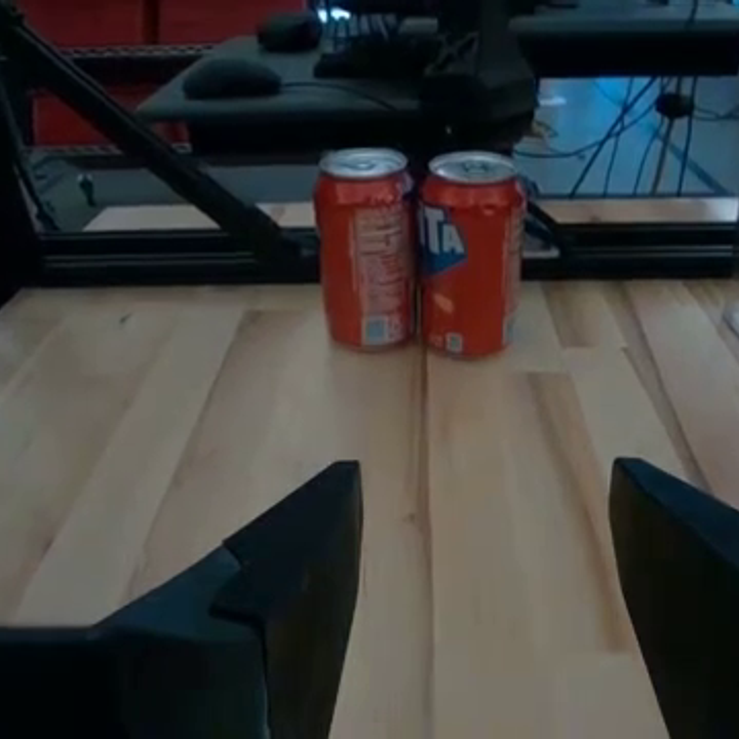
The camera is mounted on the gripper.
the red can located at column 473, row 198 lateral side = right
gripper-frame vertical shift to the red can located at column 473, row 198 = 1.4 centimetres up
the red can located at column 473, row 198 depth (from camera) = 38.6 centimetres
